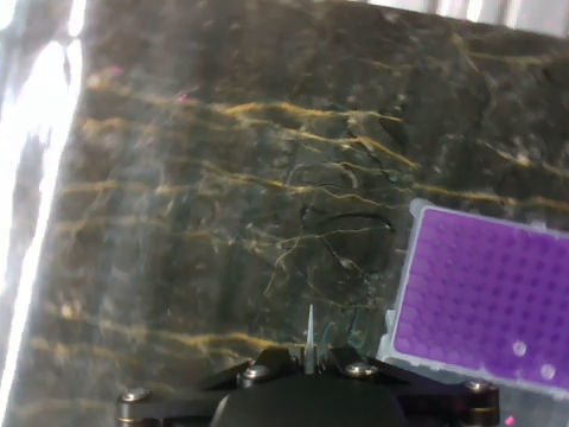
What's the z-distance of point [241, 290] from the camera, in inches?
About 13.2 in.
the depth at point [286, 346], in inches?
It's about 13.3 in away.
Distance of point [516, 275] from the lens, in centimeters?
Looks like 27.4 cm.
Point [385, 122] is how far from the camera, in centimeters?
Estimated at 31.2 cm.
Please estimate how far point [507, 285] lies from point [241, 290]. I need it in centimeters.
The distance is about 15.6 cm.
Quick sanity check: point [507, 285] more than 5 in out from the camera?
Yes.
